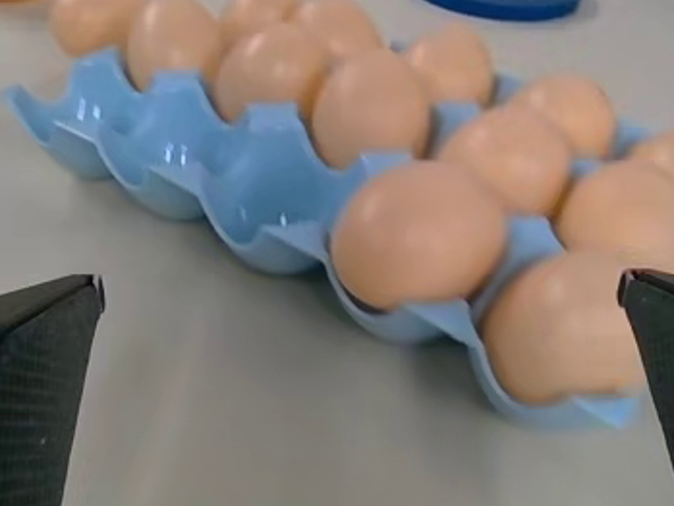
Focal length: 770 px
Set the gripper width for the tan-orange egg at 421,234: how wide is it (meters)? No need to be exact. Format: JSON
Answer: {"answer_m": 0.05}
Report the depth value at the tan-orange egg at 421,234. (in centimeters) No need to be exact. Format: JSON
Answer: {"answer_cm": 20}
